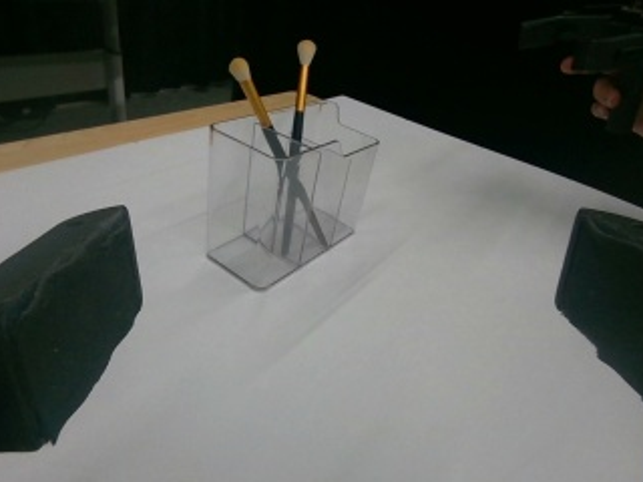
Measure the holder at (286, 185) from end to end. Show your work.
Physical size ≈ 12.5 cm
Edge pixels: (292, 109), (292, 272)
Size in the image = 272 - 109 = 163 px
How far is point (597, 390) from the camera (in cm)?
28.1
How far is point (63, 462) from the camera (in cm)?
18.9
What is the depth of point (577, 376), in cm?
28.8
